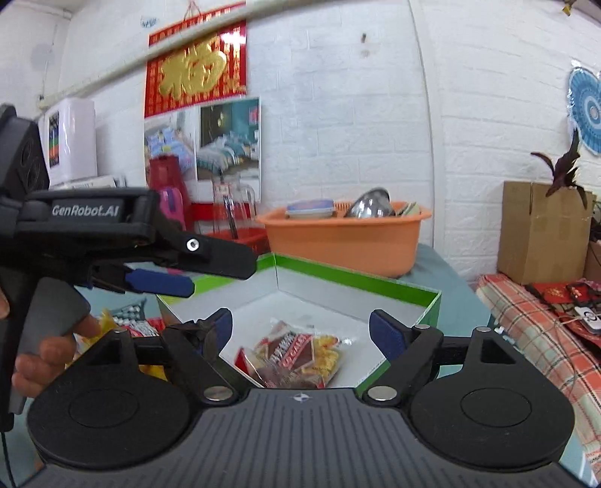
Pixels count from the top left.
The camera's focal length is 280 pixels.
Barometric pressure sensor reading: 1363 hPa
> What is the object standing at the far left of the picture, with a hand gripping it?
A black gripper handle
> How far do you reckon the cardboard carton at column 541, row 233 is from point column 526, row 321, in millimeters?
A string stretched from the cardboard carton at column 541, row 233 to point column 526, row 321 would measure 213 millimeters.
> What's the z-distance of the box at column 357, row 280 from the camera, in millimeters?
The depth of the box at column 357, row 280 is 324 millimeters.
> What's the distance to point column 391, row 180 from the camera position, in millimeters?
Measured from the camera, point column 391, row 180 is 619 millimeters away.
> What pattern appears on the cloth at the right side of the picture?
Plaid
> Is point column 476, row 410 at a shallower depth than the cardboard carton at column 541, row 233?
Yes.
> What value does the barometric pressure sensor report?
1363 hPa
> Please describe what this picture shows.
The picture shows a hand-held black gripper in front of a white box with a green rim that holds a snack packet, with an orange basin, a cardboard box and a white brick wall behind it.
